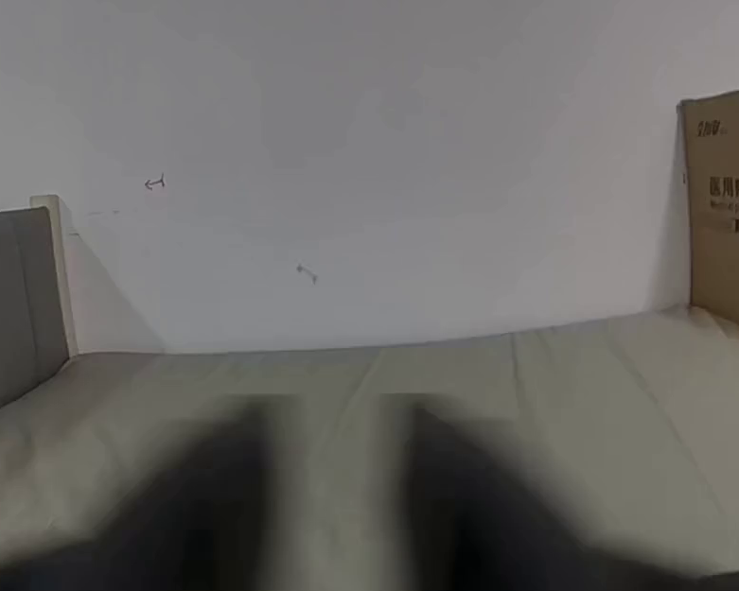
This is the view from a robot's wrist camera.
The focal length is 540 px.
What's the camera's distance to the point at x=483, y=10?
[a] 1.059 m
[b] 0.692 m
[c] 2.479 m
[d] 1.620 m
a

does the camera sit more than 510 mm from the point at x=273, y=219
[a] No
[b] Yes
b

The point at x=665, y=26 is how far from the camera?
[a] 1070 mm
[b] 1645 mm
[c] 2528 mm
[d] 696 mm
a

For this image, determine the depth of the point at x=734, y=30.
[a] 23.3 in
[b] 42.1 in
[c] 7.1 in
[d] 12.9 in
b

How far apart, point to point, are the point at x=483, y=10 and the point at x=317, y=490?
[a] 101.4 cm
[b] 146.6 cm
a

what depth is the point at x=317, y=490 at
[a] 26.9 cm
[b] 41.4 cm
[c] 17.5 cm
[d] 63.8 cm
d

